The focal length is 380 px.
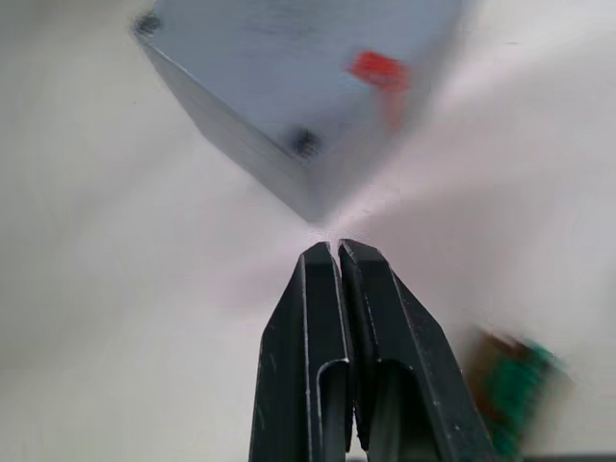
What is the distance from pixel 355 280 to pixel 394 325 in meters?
0.013

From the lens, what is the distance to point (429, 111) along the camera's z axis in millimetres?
153

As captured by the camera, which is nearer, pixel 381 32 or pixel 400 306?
pixel 400 306

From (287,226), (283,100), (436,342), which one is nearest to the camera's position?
(436,342)

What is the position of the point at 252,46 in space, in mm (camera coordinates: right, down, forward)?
(-16, -51, 105)

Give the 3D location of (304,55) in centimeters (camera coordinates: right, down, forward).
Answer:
(-0.1, -4.7, 10.3)

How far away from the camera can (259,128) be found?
98 mm

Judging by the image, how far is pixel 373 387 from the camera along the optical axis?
63 millimetres

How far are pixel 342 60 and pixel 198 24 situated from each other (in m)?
0.044

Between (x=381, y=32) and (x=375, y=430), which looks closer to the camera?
(x=375, y=430)

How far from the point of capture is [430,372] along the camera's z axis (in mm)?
58

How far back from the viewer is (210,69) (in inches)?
4.08

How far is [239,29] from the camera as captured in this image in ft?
0.353

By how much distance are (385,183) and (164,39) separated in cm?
9.1

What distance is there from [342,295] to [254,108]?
5.6 centimetres

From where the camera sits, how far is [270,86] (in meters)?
0.101

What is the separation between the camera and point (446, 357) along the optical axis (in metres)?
0.061

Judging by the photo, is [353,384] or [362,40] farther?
[362,40]

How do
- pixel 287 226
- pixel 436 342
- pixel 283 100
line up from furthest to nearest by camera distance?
pixel 287 226 → pixel 283 100 → pixel 436 342

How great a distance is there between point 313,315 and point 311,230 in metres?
0.079

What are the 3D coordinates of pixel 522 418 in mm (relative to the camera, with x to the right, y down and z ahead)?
(64, 56, 111)

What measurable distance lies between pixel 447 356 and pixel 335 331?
19 mm

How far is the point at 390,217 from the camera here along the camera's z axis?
5.77 inches
